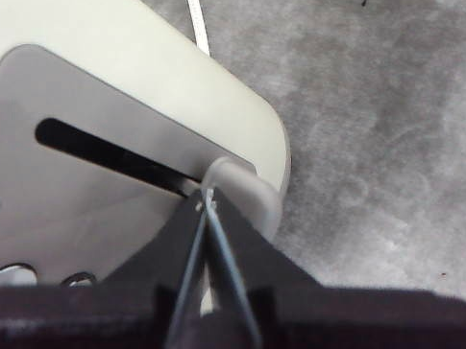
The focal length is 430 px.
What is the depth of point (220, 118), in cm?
14.6
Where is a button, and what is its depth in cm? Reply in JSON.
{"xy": [240, 189], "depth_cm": 13.8}
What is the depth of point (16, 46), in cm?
9.2
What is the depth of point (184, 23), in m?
0.298
